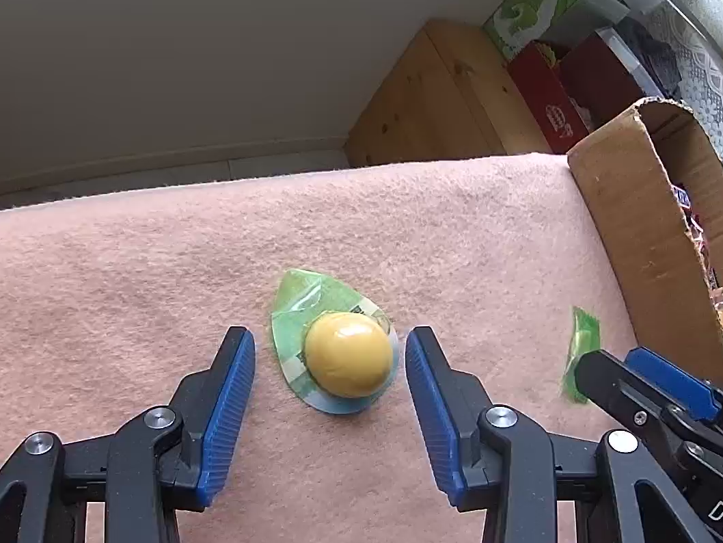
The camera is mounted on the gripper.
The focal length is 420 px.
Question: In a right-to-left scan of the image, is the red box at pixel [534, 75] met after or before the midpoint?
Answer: before

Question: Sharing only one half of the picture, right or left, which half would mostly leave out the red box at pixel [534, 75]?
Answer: left

